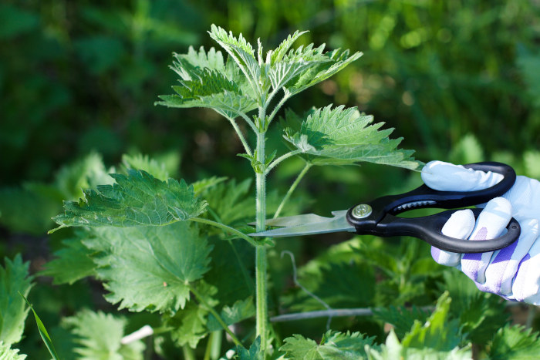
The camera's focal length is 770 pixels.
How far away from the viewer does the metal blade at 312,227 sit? approx. 55.8 cm
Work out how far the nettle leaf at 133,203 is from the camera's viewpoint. approx. 49.9 cm
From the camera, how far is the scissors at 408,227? approx. 53.2 cm
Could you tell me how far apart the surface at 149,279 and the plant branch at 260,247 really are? approx. 9.4 cm
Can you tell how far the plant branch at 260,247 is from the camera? approx. 53.7 cm
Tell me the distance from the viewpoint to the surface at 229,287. approx. 61.7 cm
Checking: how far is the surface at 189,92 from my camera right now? approx. 49.8 cm
